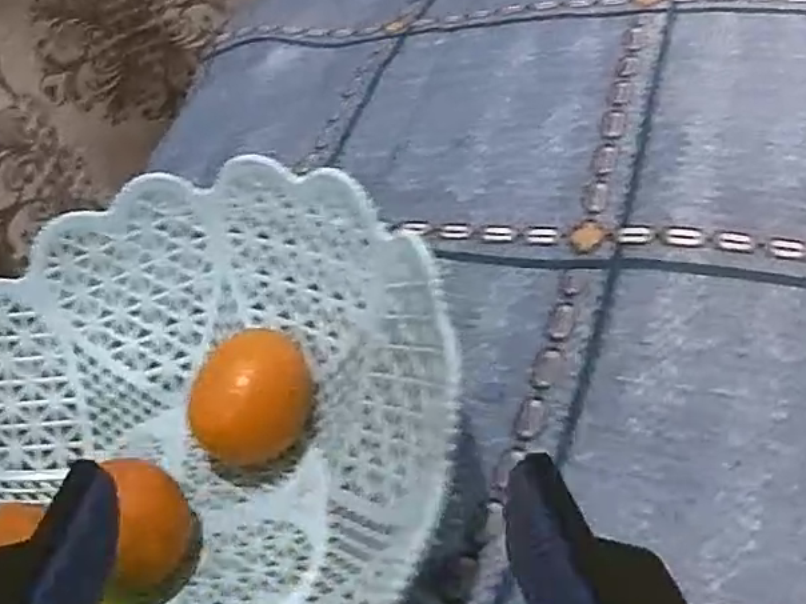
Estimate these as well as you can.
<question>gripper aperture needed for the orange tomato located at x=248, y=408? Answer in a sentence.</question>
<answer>To fit around the orange tomato located at x=248, y=408, the fingers should spread 3.4cm.</answer>
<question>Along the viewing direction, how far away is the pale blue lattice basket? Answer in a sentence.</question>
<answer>The z-distance from the camera to the pale blue lattice basket is 29.3cm.</answer>
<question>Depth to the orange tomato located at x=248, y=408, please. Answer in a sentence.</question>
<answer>The range from the camera to the orange tomato located at x=248, y=408 is 23.1cm.</answer>
